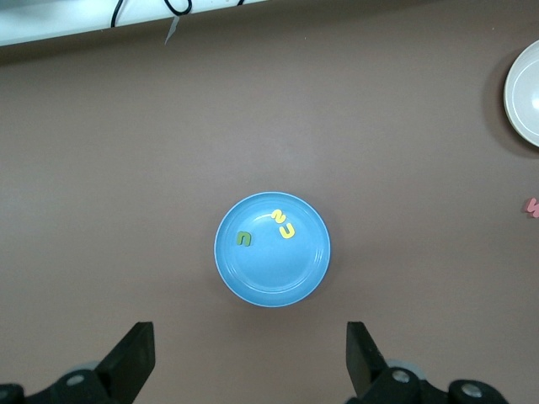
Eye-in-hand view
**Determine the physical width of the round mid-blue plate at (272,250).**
19.7 cm

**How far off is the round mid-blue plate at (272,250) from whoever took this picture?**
57.3 cm

